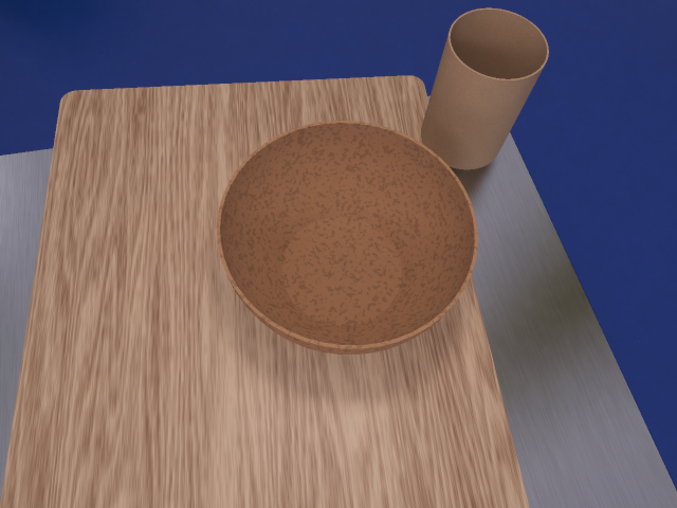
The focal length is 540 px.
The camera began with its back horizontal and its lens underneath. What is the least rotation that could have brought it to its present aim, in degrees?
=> 27°
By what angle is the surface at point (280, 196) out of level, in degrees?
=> 56°
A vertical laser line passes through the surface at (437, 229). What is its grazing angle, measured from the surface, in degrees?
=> 30°
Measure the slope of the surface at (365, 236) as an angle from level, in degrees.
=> 0°
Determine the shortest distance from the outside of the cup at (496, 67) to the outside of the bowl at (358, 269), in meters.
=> 0.066 meters
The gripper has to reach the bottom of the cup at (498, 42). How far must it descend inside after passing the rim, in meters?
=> 0.126 meters
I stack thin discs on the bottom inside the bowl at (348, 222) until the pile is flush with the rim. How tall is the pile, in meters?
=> 0.089 meters
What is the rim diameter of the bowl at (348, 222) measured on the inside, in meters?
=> 0.209 meters
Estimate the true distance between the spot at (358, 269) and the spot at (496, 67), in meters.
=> 0.263 meters
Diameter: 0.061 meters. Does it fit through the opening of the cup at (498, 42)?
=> yes
